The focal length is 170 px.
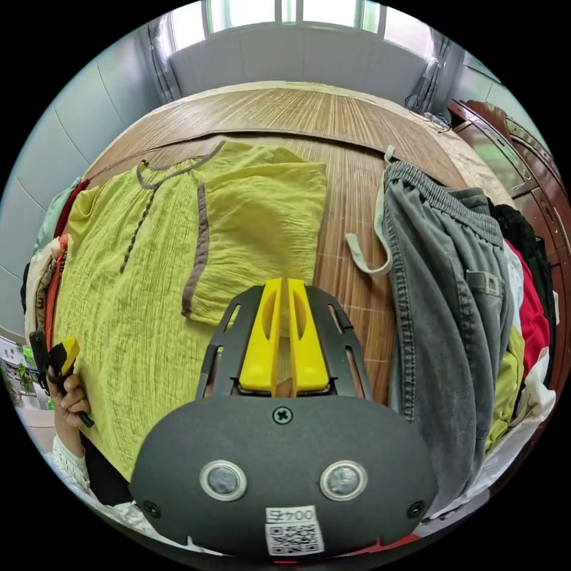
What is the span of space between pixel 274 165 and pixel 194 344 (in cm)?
26.9

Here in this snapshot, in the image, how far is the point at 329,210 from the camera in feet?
0.713

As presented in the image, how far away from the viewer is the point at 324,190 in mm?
209

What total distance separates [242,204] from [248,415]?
0.210 m

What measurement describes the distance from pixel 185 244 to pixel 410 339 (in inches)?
11.45

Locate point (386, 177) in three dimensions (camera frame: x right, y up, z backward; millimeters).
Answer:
(156, 175, -199)

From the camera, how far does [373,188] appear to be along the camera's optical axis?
0.762 feet

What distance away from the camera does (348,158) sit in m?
0.254

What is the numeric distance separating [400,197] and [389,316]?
0.150 m

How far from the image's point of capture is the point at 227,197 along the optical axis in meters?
0.197

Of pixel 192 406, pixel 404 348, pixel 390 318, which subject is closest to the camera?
pixel 192 406

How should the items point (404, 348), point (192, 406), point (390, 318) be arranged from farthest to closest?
point (390, 318), point (404, 348), point (192, 406)

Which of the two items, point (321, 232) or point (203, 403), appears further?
point (321, 232)

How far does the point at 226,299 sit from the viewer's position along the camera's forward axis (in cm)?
16.9

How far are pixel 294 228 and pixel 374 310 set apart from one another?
0.134 metres

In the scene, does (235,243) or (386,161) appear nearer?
(235,243)

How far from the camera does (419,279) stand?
0.138m

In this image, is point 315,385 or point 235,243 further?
point 235,243

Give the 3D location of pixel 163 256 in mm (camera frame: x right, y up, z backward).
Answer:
(-167, 43, -186)

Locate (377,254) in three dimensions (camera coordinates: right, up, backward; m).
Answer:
(0.120, 0.045, -0.199)

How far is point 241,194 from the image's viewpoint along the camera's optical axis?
19.5 centimetres

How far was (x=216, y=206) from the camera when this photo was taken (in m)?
0.196

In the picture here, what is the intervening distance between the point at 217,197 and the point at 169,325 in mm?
179
